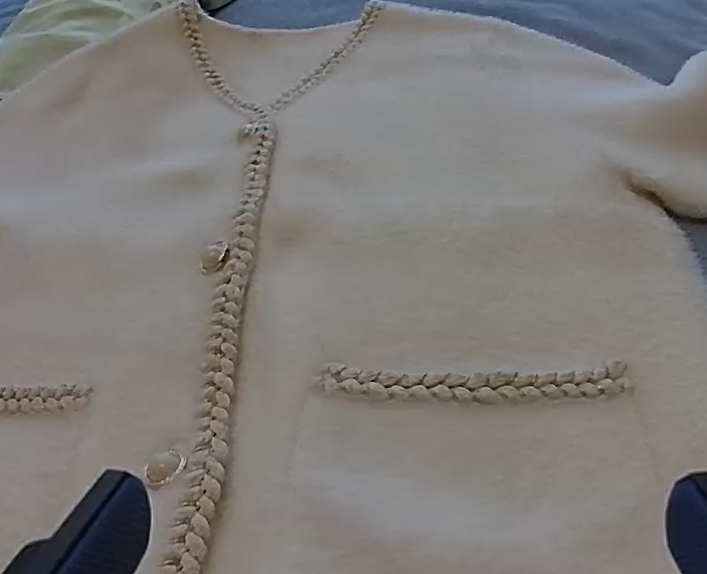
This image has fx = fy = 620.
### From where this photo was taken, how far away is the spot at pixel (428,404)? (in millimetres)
about 267 mm

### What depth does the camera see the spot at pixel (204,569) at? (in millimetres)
about 216 mm

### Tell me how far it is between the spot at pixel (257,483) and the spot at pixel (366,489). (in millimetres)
about 46 mm

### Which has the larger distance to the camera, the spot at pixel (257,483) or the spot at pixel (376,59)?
the spot at pixel (376,59)

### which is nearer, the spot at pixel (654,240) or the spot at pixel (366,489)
the spot at pixel (366,489)

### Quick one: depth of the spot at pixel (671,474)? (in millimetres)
about 223 mm

